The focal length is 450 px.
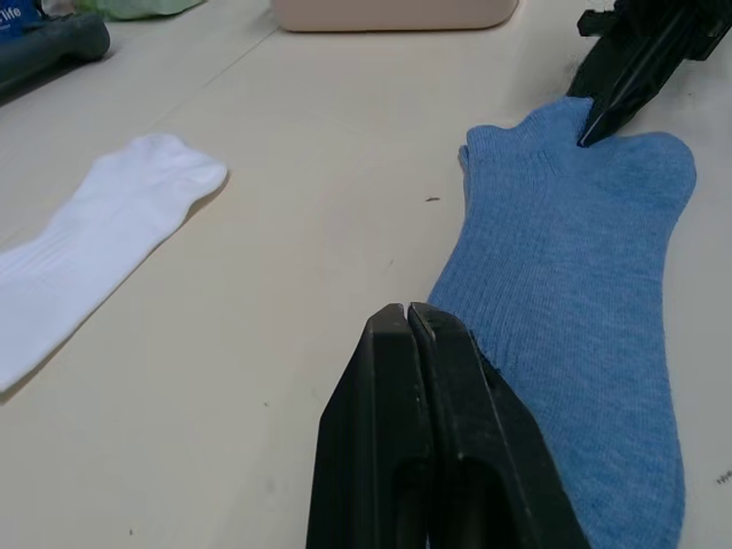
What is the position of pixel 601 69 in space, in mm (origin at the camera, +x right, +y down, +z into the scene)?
(121, -105, 230)

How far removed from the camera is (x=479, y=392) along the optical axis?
0.065 m

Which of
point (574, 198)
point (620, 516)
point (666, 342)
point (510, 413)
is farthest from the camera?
point (574, 198)

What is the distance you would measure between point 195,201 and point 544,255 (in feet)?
0.648

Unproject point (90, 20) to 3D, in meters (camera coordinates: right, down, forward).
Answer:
(-0.260, -0.239, 0.422)

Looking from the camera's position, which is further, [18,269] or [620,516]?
[18,269]

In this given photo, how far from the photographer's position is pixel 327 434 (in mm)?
62

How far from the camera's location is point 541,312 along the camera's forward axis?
0.158 meters

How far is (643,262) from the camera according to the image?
0.562 ft

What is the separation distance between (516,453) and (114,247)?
25.0 centimetres

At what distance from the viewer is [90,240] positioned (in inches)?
10.08

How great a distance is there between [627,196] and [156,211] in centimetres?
24.8

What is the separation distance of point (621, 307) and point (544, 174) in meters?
0.082

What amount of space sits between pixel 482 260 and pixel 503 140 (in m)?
0.088

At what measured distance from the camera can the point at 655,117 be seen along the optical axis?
0.246 m

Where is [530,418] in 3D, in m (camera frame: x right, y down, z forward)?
(0.023, 0.021, 0.064)

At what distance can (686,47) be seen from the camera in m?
0.213

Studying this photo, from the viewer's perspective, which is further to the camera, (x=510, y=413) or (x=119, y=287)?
(x=119, y=287)

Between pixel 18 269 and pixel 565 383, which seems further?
pixel 18 269

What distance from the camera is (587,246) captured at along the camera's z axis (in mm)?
177

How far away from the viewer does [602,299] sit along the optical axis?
160 millimetres

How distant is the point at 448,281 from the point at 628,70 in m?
0.143

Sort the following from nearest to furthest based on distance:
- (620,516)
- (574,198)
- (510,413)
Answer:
(510,413) → (620,516) → (574,198)
